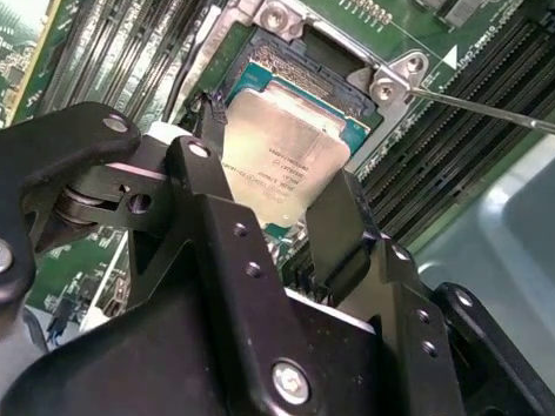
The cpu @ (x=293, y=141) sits 15 cm from the camera.
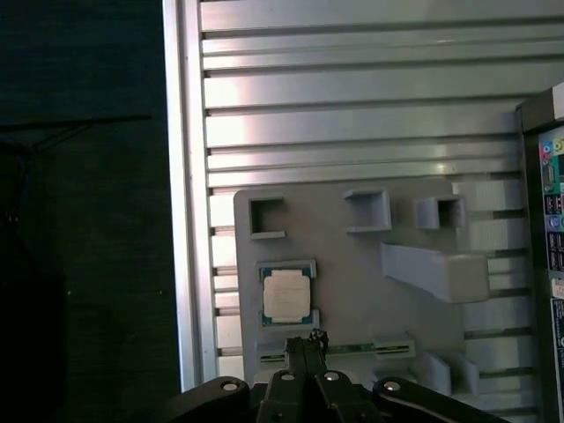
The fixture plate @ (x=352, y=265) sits 34 cm from the camera.
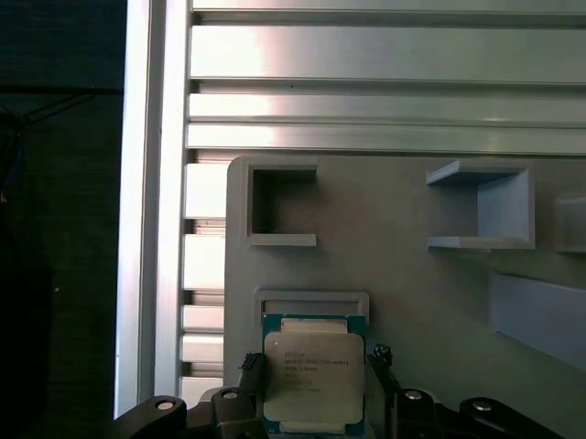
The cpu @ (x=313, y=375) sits 15 cm from the camera.
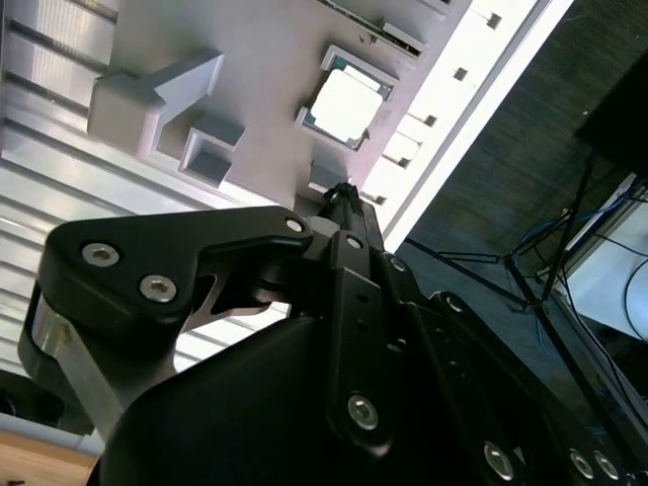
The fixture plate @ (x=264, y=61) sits 29 cm from the camera.
